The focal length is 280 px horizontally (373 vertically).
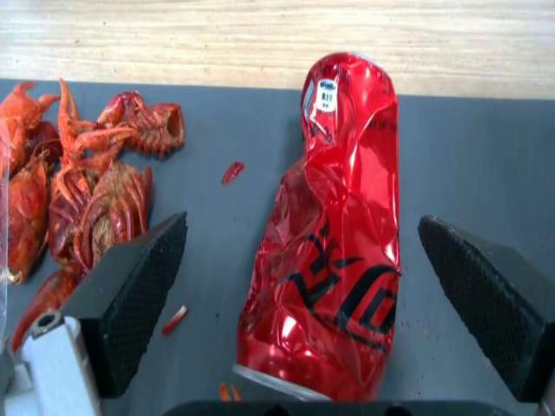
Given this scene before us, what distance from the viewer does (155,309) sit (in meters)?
0.095

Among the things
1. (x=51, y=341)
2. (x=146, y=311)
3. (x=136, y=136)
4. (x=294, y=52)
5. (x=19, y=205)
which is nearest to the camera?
(x=51, y=341)

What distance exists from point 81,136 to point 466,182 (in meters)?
0.248

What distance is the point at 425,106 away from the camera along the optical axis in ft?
0.683

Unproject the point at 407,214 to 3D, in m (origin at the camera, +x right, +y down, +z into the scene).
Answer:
(0.078, 0.002, 0.172)

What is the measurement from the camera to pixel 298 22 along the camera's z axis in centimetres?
26.9

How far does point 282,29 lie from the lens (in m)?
0.265

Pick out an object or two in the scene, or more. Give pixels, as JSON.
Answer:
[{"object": "crushed red can", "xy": [336, 231]}]

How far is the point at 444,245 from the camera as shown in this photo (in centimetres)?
10.4

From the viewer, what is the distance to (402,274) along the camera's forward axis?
0.513ft

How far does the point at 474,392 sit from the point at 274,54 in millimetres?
228

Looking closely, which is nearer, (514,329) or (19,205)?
(514,329)

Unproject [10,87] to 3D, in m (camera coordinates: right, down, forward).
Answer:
(-0.240, -0.081, 0.247)

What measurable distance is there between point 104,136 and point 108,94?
0.070 metres

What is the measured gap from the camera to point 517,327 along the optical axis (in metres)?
0.073

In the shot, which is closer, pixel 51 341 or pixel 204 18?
pixel 51 341

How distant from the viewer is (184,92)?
230 millimetres

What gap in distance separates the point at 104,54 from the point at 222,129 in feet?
0.486
